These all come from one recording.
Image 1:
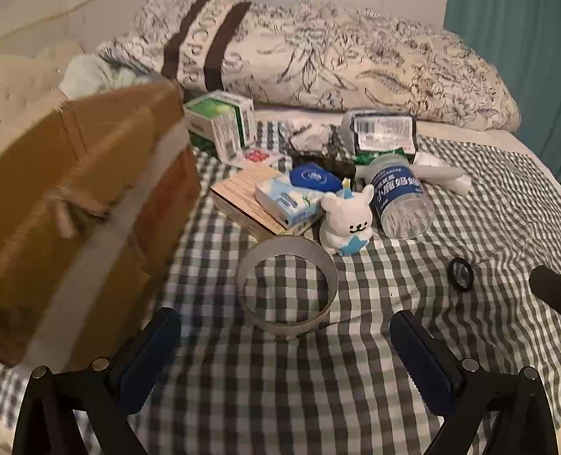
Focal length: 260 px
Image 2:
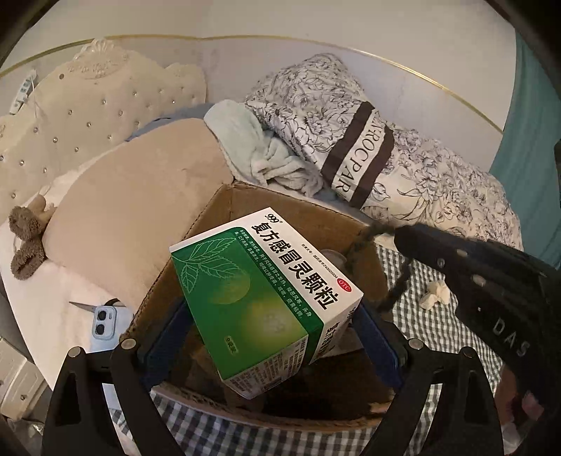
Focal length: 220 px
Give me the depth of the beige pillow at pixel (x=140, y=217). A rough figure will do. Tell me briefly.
Close to 316 mm.

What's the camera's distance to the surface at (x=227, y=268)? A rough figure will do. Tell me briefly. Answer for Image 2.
109 mm, roughly.

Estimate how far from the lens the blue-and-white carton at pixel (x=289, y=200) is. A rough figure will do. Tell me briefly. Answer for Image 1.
Roughly 220 mm from the viewpoint.

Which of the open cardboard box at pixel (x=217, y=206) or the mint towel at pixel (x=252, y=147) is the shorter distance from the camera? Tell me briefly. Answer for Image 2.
Pretty sure it's the open cardboard box.

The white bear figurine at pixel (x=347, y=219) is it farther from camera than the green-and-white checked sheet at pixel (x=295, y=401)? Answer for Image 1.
yes

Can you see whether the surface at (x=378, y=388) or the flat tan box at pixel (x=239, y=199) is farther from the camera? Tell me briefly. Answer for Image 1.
The flat tan box at pixel (x=239, y=199) is further.

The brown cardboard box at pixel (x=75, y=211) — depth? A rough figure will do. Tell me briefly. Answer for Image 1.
Around 97 mm.

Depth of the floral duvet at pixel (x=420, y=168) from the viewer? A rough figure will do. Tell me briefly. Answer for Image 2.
Around 464 mm.

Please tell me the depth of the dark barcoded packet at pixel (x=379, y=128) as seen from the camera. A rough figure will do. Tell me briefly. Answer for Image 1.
The camera is 370 mm from the dark barcoded packet at pixel (x=379, y=128).

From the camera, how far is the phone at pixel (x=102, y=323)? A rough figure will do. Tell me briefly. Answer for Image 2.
Close to 238 mm.

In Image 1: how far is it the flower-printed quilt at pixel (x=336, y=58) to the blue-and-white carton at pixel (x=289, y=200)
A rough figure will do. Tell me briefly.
It comes to 392 mm.

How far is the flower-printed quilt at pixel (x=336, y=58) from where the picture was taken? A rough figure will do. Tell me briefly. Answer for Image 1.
The depth is 422 mm.

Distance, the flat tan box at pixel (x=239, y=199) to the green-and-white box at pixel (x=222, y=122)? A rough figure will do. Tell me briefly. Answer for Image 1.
It's about 143 mm.

